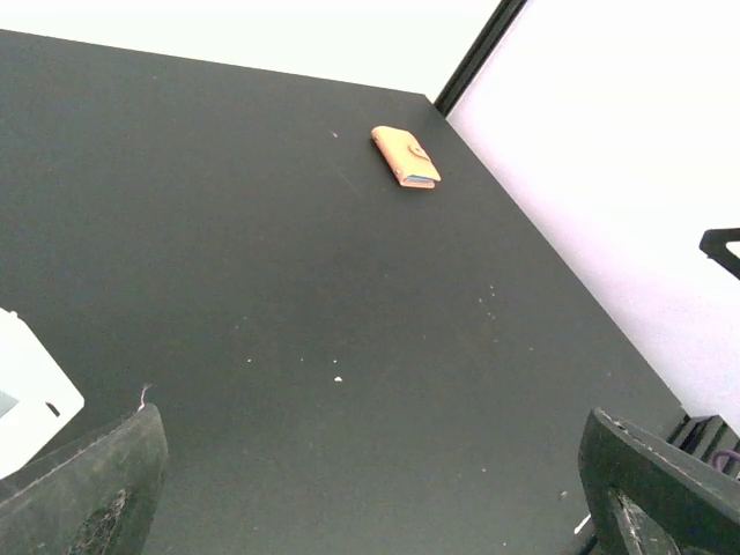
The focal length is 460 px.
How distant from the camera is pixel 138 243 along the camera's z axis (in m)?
0.388

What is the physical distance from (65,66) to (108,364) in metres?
0.355

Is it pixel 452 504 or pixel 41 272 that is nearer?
pixel 41 272

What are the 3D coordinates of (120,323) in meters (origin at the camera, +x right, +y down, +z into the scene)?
(-0.189, 0.032, 0.340)

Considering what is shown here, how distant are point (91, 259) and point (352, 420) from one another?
0.814 feet

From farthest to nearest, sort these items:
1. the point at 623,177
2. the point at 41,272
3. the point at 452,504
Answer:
1. the point at 623,177
2. the point at 452,504
3. the point at 41,272

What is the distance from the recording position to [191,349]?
0.353 meters

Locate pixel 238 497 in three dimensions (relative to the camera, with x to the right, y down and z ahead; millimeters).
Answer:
(-90, 147, 306)

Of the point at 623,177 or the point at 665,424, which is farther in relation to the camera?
the point at 623,177

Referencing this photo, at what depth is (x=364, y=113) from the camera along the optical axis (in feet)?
2.383

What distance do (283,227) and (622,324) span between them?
59.7 centimetres

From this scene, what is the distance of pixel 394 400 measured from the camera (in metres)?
0.415

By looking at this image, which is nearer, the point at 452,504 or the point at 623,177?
the point at 452,504

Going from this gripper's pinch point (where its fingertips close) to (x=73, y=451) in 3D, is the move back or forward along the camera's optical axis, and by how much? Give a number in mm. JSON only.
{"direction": "back", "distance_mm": 22}

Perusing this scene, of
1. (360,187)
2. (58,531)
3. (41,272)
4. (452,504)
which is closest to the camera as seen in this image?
(58,531)

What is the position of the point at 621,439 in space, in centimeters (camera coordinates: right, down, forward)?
(4.4, 2.8, 8.0)

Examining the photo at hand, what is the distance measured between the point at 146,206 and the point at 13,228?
10.2 cm

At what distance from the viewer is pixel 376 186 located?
613mm

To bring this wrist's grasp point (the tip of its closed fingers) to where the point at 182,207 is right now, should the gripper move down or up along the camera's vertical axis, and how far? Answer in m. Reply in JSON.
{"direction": "up", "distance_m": 0.104}

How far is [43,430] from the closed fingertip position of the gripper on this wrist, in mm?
244

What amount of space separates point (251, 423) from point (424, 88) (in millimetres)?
777

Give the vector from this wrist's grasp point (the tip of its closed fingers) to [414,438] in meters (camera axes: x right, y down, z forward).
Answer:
(0.038, 0.107, 0.306)

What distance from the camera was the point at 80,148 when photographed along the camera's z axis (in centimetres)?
42.0

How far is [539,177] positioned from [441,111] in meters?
0.257

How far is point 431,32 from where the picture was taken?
796 mm

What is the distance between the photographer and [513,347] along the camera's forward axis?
1.784ft

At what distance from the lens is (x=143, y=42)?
568 mm
